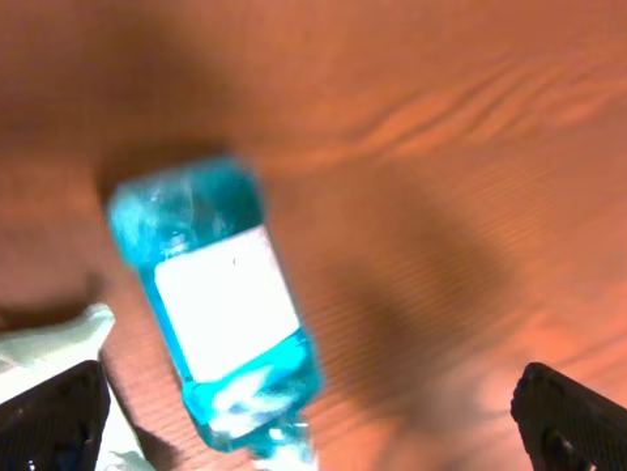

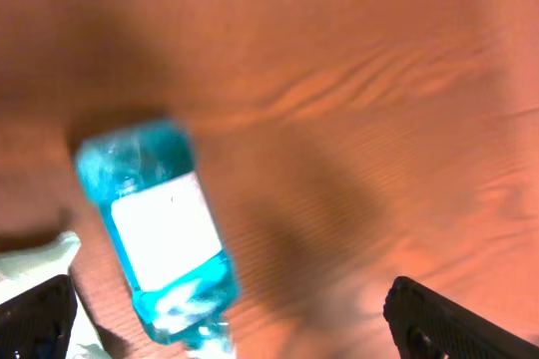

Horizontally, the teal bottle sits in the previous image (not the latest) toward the left.
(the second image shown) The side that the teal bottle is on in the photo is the left.
